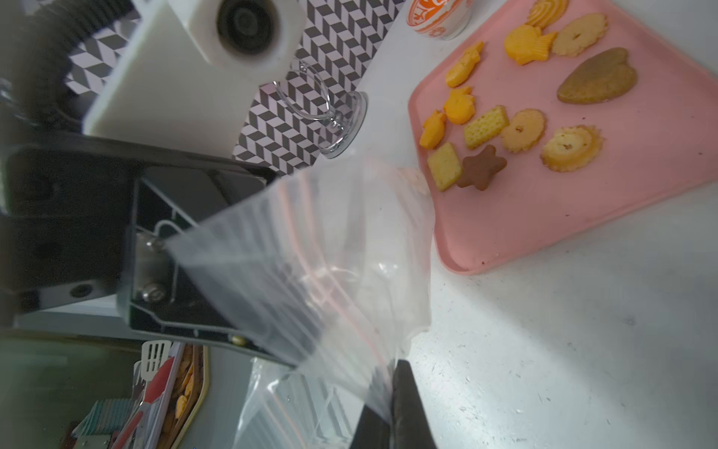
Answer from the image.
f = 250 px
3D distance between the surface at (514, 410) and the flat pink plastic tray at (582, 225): 0.135 metres
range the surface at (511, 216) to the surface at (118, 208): 0.251 metres
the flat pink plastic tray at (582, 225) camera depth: 0.186 metres
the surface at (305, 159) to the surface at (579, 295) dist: 0.599 metres
